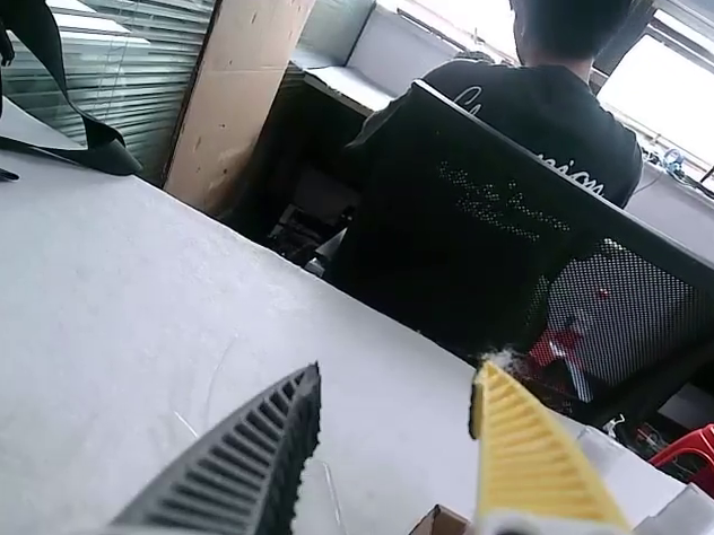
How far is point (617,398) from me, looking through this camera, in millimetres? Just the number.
770

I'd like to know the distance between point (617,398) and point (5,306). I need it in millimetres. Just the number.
780

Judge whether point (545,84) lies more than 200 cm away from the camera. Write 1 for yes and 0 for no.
0

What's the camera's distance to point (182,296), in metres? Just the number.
0.49

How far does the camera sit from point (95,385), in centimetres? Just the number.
37

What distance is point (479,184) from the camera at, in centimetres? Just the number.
69

